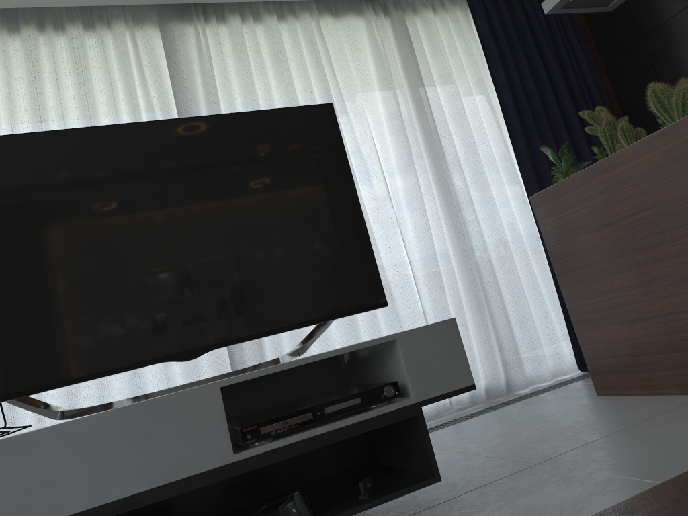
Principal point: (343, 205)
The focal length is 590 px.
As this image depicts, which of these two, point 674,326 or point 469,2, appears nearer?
point 674,326

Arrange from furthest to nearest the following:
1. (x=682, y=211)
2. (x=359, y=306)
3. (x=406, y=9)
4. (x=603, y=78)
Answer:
(x=603, y=78) → (x=406, y=9) → (x=682, y=211) → (x=359, y=306)

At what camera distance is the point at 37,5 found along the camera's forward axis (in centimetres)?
305

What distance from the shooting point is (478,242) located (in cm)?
360

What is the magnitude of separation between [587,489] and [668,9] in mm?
3260

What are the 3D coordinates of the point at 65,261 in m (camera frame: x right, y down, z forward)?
(-0.75, 0.15, 1.59)

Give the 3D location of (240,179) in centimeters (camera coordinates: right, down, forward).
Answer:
(-32, -8, 182)

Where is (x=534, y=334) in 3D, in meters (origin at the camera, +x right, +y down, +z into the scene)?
(1.12, 0.77, 3.50)

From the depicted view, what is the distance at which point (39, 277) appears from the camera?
1558mm

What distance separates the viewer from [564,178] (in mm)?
2749

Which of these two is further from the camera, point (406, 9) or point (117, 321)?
point (406, 9)

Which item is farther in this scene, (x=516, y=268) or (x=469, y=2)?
(x=469, y=2)

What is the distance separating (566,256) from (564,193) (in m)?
0.30

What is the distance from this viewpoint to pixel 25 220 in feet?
5.21

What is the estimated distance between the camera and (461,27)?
159 inches

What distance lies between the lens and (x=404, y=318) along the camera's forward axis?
10.9ft

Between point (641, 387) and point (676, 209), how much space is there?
79 centimetres

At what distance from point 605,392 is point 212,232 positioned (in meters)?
1.95

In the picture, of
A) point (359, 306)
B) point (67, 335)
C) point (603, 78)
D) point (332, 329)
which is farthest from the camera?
point (603, 78)

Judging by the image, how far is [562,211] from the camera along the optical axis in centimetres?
272

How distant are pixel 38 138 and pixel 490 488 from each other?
1.65 m

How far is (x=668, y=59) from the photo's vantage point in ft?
12.4

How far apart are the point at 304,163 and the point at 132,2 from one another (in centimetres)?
193
